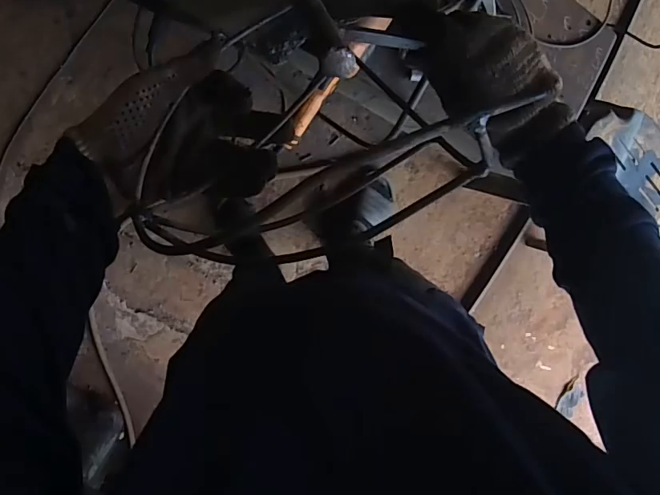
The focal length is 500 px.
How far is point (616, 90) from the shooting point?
1244 millimetres

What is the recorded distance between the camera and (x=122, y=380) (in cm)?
136.3

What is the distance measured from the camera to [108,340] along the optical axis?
1315 millimetres

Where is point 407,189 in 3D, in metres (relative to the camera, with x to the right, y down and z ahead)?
(0.200, -0.148, 1.255)

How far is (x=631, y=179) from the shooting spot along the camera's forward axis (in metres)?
0.863

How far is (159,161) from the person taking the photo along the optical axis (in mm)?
347

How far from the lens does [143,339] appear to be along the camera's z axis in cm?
133.7

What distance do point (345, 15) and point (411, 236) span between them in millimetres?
941

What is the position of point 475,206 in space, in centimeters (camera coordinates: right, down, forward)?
(39.2, -11.1, 128.7)

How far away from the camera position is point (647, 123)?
0.833 m

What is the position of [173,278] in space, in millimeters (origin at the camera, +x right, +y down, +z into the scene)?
(-425, 84, 1301)

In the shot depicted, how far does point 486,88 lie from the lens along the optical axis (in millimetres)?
336

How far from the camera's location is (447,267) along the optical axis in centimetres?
130.9
